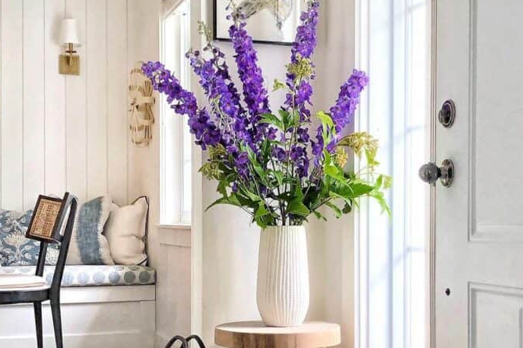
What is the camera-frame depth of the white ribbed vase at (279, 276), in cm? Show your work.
Edges: (283, 225), (282, 327)
True size across the view ≈ 30.5 cm
Apparent size = sqrt((283 - 282)^2 + (327 - 225)^2) = 102 px
Focal length ≈ 830 px
Depth = focal length * true size / apparent size = 830 * 30.5 / 102 = 248.2 cm
